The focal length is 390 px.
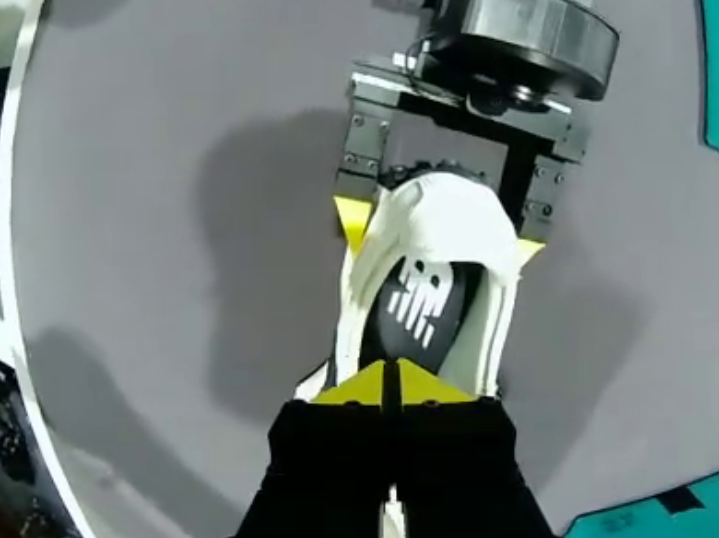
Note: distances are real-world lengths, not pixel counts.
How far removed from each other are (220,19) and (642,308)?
39.5cm

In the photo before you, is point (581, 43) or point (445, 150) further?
point (445, 150)

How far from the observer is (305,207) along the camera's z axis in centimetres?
25.0

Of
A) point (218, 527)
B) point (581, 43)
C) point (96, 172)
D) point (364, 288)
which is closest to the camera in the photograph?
point (581, 43)

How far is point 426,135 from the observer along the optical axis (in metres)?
0.236

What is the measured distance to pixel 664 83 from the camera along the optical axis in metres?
0.214

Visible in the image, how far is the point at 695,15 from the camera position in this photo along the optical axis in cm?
19.2

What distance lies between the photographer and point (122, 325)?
0.280 meters

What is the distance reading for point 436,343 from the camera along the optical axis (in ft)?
0.737

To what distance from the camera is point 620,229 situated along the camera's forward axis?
0.245 meters

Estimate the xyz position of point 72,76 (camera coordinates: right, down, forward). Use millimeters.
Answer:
(-248, -149, 234)

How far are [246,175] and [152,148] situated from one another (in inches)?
3.12

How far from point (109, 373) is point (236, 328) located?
0.491 ft

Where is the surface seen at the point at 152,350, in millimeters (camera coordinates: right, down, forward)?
(-169, 71, 284)

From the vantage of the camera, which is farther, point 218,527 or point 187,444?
point 218,527

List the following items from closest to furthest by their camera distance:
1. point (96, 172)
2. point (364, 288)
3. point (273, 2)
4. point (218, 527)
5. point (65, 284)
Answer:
1. point (364, 288)
2. point (273, 2)
3. point (96, 172)
4. point (65, 284)
5. point (218, 527)

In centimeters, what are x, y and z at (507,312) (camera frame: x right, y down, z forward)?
(6.6, 2.1, 16.7)

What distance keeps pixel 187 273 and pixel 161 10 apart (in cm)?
20.1

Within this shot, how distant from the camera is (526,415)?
0.931ft

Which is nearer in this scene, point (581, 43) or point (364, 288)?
point (581, 43)

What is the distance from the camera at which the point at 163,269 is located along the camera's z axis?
0.873ft

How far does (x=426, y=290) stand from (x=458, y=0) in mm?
149

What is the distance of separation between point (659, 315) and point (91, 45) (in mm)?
531
